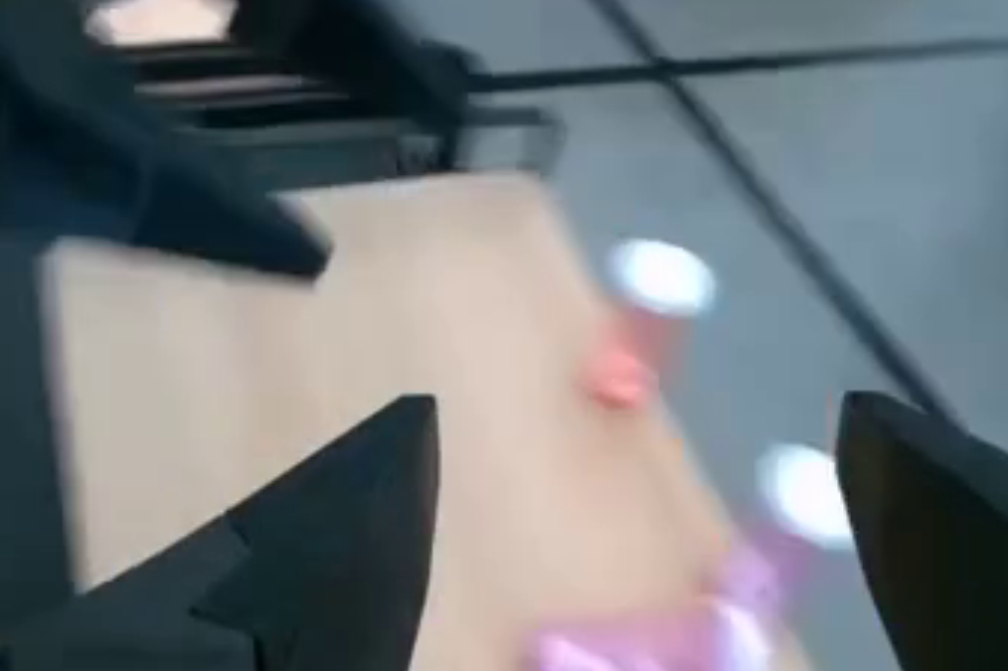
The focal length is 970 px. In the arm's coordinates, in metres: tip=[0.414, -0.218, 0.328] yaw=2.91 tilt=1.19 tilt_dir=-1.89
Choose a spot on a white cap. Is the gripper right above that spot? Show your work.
White cap: at (800, 493)
Going straight down, the gripper lands: below the image
Error right in the image ≈ 0.088 m
Error up in the image ≈ 0.085 m
Image right, in the arm's axes = (cos(yaw), sin(yaw)) = (cos(2.91), sin(2.91)) = (-0.973, 0.230)
Image up, in the arm's axes = (-sin(yaw), cos(yaw)) = (-0.230, -0.973)
Move = error right · image right + error up · image up = 0.088 · (-0.973, 0.230) + 0.085 · (-0.230, -0.973) = (-0.105, -0.062) m
New position = tip + move = (0.414, -0.218) + (-0.105, -0.062) = (0.309, -0.280) m
Distance to move = √((-0.105)² + (-0.062)²) = 0.122 m
Lined up (within 0.02 m)? 0.122 ≥ 0.02, so no
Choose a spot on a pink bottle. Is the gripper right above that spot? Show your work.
Pink bottle: at (681, 657)
Going straight down, the gripper lands: below the image
Error right in the image ≈ 0.070 m
Error up in the image ≈ 0.065 m
Image right, in the arm's axes = (cos(yaw), sin(yaw)) = (cos(2.91), sin(2.91)) = (-0.973, 0.230)
Image up, in the arm's axes = (-sin(yaw), cos(yaw)) = (-0.230, -0.973)
Move = error right · image right + error up · image up = 0.070 · (-0.973, 0.230) + 0.065 · (-0.230, -0.973) = (-0.083, -0.047) m
New position = tip + move = (0.414, -0.218) + (-0.083, -0.047) = (0.331, -0.265) m
Distance to move = √((-0.083)² + (-0.047)²) = 0.095 m
Lined up (within 0.02 m)? 0.095 ≥ 0.02, so no
